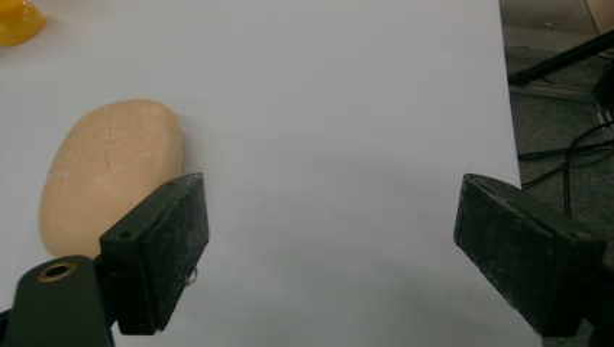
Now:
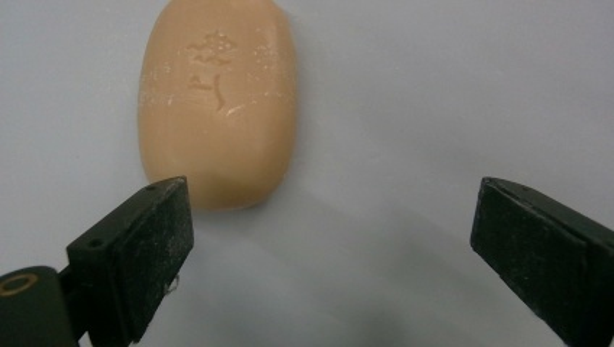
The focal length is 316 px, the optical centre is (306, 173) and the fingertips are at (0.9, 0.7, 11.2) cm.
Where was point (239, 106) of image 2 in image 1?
[123, 166]
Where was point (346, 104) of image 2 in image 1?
[231, 164]
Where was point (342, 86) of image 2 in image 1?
[227, 152]
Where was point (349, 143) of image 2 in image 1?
[235, 190]
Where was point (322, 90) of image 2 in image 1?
[211, 158]
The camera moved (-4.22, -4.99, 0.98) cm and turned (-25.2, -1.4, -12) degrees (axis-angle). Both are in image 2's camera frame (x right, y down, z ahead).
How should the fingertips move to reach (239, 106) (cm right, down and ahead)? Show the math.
Same point in image 1: (123, 166)
Lens distortion: small
Without the rotation = (123, 166) rotated by (25.2, 1.4, 12) degrees = (129, -27)
Parallax in y = -27 - 106 = -133 px
Pixels from centre = -27 - 173 = -200 px
Depth = (focal length * move down - pixels from centre * move ahead) / parallax = (316 * (-4.99) - (-200) * 0.98) / (-133) = (-1576.84 - (-196)) / (-133) = -1380.84 / (-133) = 10.4 cm
Right of the camera = (x - centre x) * depth / focal length = (239 - 306) * 10.4 / 316 = -2.2 cm
Down from the camera = (y - centre y) * depth / focal length = (106 - 173) * 10.4 / 316 = -2.2 cm
Offset = (right, down, depth) - fingertips = (-2.2, -2.2, 10.4) - (0.9, 0.7, 11.2) = (-3.1, -2.9, -0.8) cm
Is that point where the fingertips would close? no
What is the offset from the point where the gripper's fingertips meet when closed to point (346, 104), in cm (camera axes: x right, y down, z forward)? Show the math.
Same point in image 1: (231, 164)
Lens distortion: small
Without the rotation = (231, 164) rotated by (25.2, 1.4, 12) degrees = (250, -3)
Parallax in y = -3 - 104 = -107 px
Pixels from centre = -3 - 173 = -176 px
Depth = (focal length * move down - pixels from centre * move ahead) / parallax = (316 * (-4.99) - (-176) * 0.98) / (-107) = (-1576.84 - (-172.48)) / (-107) = -1404.36 / (-107) = 13.1 cm
Right of the camera = (x - centre x) * depth / focal length = (346 - 306) * 13.1 / 316 = 1.7 cm
Down from the camera = (y - centre y) * depth / focal length = (104 - 173) * 13.1 / 316 = -2.9 cm
Offset = (right, down, depth) - fingertips = (1.7, -2.9, 13.1) - (0.9, 0.7, 11.2) = (0.8, -3.6, 1.9) cm
Is that point where the fingertips would close? no
